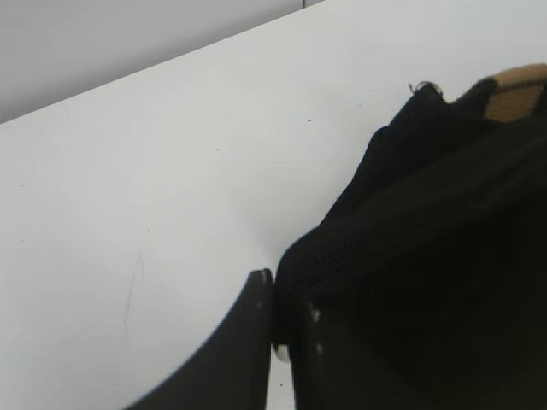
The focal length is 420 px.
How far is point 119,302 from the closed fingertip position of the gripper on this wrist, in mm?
146

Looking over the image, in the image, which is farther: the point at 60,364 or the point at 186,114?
the point at 186,114

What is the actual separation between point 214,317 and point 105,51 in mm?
256

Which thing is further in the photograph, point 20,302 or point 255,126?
point 255,126

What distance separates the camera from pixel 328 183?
0.989 feet

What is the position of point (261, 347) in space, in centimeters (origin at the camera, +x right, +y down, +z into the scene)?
(-0.3, 2.9, 8.0)

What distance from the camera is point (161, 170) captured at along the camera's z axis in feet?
0.950

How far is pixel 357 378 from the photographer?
0.229 ft

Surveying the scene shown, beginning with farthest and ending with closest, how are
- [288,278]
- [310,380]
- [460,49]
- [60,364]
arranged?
[460,49]
[60,364]
[288,278]
[310,380]

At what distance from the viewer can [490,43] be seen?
0.431 metres

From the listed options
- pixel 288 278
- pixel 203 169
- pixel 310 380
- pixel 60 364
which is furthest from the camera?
pixel 203 169

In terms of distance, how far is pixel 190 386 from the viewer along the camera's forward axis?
67mm

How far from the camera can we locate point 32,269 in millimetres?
240

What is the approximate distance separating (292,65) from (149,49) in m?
0.132

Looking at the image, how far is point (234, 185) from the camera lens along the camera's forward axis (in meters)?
0.292

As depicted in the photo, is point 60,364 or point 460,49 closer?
point 60,364

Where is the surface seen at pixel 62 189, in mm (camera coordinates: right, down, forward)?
(-138, -3, 273)

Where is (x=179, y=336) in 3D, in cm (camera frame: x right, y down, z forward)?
(-5.1, 7.7, 22.4)

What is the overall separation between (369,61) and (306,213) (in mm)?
191

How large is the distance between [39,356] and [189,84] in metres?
0.226

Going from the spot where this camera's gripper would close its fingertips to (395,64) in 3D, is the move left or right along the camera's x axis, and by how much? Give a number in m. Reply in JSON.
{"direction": "right", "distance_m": 0.110}

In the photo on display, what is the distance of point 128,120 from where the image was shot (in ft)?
1.032

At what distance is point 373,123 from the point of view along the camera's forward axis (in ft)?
1.121

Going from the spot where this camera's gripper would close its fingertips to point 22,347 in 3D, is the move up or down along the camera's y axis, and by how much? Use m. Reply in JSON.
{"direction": "down", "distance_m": 0.046}

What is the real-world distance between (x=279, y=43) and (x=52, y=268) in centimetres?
27.6

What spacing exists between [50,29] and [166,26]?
0.096 m

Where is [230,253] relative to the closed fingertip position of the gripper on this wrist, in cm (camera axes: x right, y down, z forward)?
(-3.1, 0.5, 14.0)
